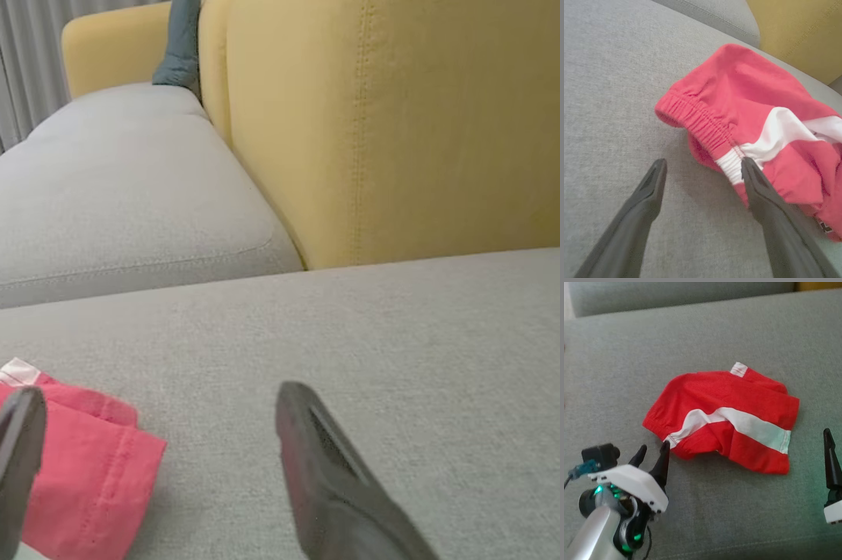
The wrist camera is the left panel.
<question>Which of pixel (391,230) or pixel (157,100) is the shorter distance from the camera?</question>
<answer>Pixel (391,230).</answer>
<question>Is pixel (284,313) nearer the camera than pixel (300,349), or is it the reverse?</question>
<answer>Pixel (300,349).</answer>
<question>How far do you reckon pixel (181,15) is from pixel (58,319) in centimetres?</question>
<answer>222.0cm.</answer>
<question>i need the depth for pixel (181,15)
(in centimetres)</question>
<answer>233.4cm.</answer>
